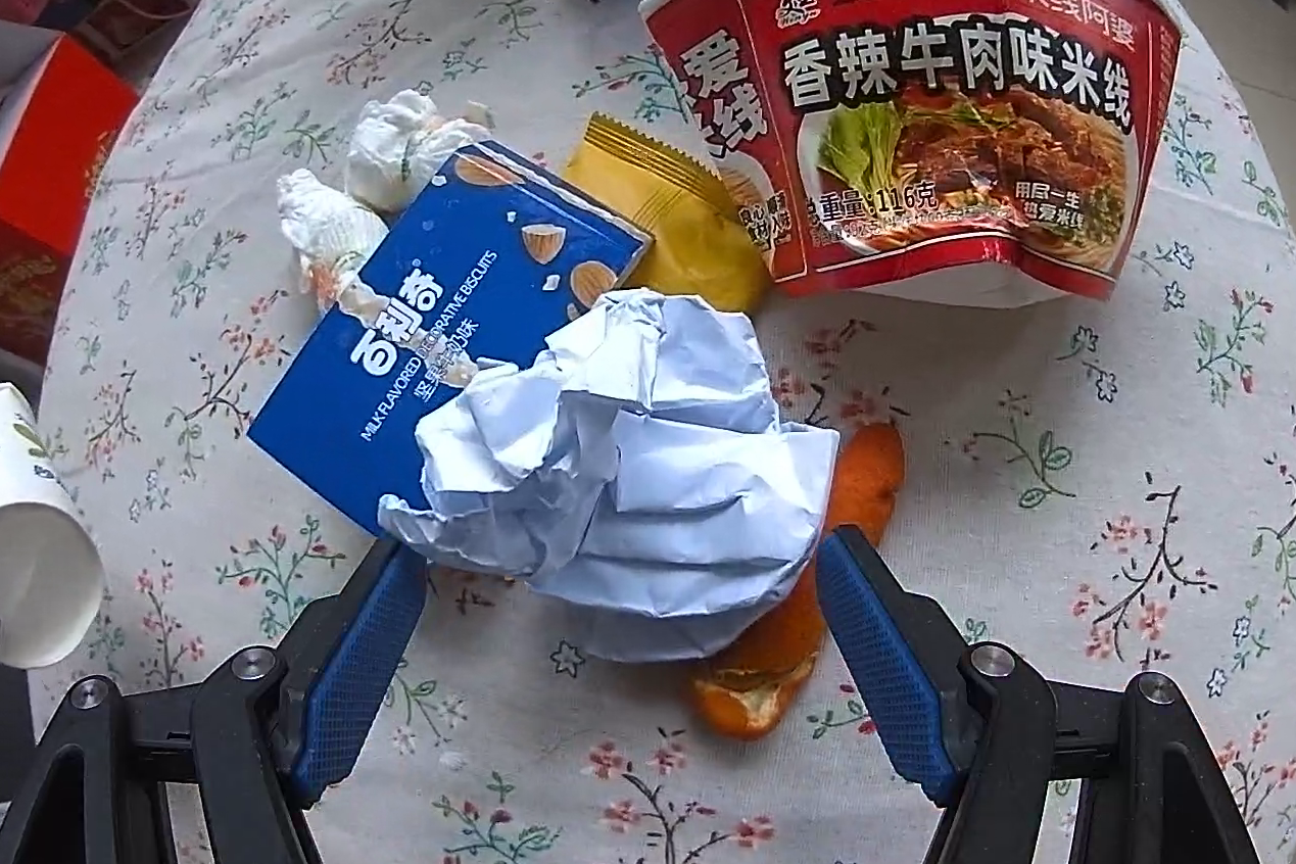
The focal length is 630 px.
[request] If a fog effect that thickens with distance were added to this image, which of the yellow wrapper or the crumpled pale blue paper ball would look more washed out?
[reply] the yellow wrapper
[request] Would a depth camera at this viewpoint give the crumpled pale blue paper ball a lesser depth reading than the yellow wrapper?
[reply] yes
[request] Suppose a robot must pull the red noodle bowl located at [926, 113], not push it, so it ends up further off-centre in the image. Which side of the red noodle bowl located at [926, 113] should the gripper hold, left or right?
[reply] right
